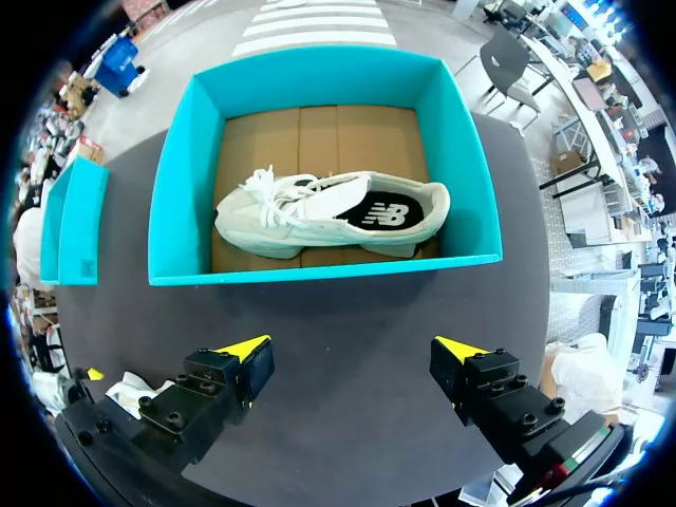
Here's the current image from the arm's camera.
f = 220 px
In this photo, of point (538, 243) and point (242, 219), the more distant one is point (538, 243).
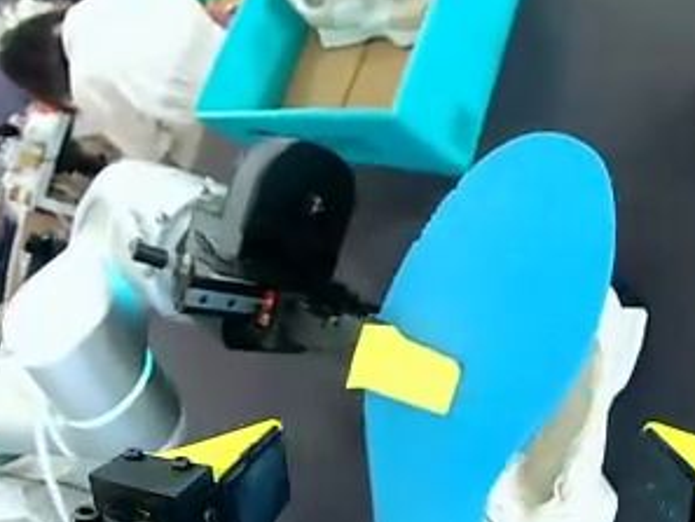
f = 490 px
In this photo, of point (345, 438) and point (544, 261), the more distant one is point (345, 438).
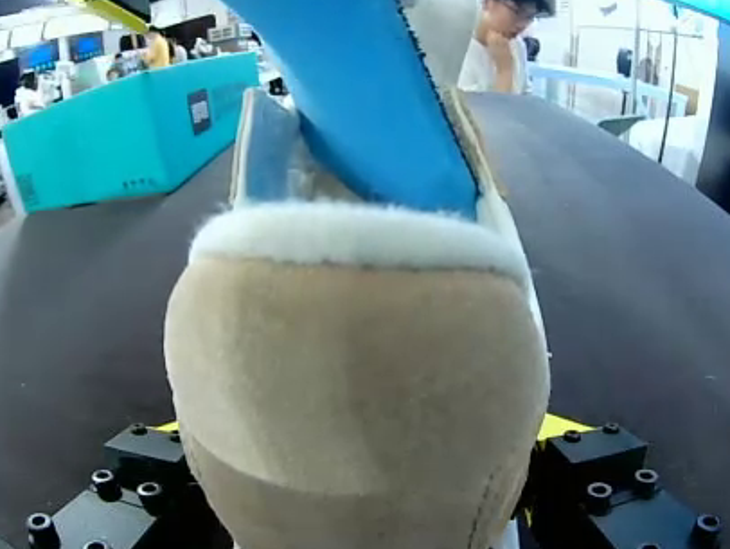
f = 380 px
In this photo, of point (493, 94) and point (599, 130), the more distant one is point (493, 94).
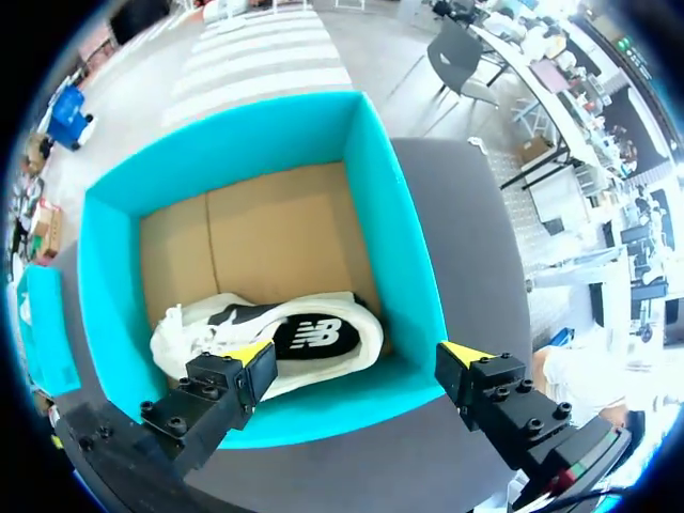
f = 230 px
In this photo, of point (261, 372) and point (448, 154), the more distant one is point (448, 154).
